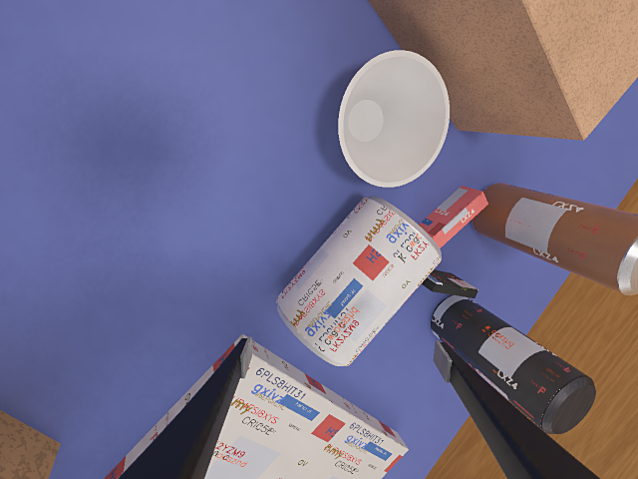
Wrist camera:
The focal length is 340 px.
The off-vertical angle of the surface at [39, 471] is 0°.
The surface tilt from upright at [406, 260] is 77°.
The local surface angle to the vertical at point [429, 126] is 28°.
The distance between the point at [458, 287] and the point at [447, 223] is 0.060m.
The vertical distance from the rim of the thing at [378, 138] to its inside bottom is 0.042m.
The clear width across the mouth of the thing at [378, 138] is 0.077m.
